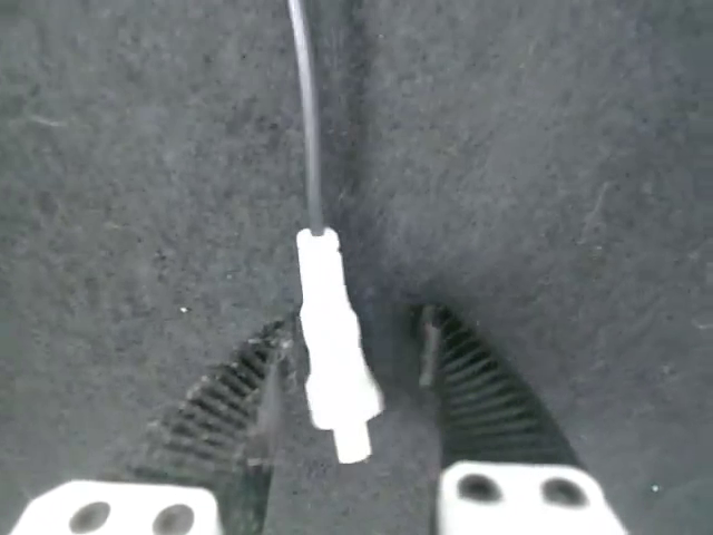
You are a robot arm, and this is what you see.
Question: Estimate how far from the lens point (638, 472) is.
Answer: 139 millimeters

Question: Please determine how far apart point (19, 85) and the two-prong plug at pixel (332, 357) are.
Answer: 82 millimeters

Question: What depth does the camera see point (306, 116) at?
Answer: 99 millimeters

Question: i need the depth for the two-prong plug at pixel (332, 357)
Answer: 109 millimeters

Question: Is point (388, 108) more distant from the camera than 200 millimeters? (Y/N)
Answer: N

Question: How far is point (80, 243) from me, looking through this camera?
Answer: 111 millimeters

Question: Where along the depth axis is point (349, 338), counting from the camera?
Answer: 110 millimeters

